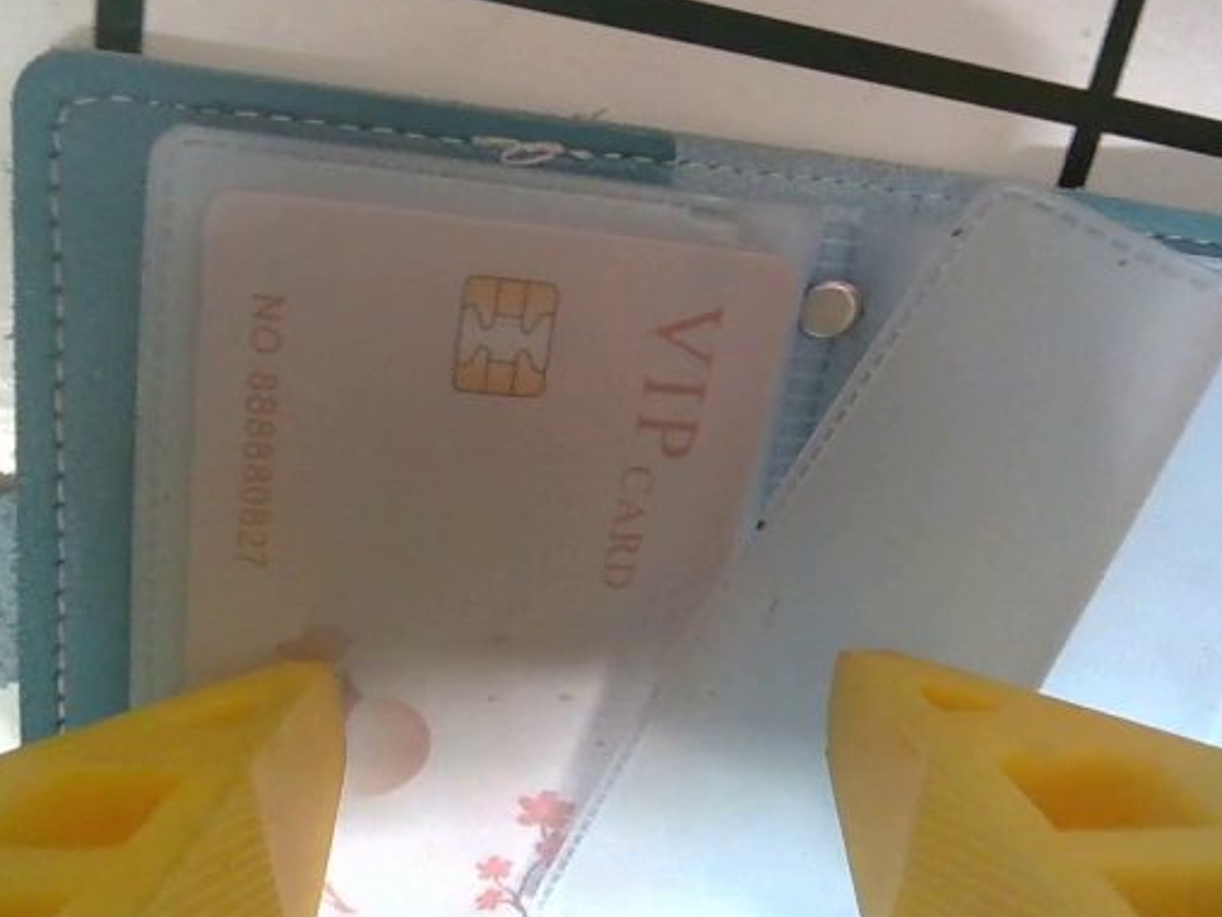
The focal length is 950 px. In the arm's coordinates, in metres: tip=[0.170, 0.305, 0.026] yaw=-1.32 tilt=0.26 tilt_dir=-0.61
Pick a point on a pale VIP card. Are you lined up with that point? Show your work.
Pale VIP card: at (477, 453)
Where the gripper would land: (566, 656)
Offset right in the picture ≈ -0.008 m
Offset up in the picture ≈ 0.025 m
Picture right, in the arm's axes = (cos(yaw), sin(yaw)) = (cos(-1.32), sin(-1.32)) = (0.248, -0.969)
Picture up, in the arm's axes = (-sin(yaw), cos(yaw)) = (0.969, 0.248)
Move = offset right * picture right + offset up * picture up = -0.008 * (0.248, -0.969) + 0.025 * (0.969, 0.248) = (0.022, 0.014) m
New position = tip + move = (0.170, 0.305) + (0.022, 0.014) = (0.192, 0.319) m
Length of the move = sqrt(0.022^2 + 0.014^2) = 0.026 m
Lined up (within 0.02 m)? 0.026 >= 0.02, so no
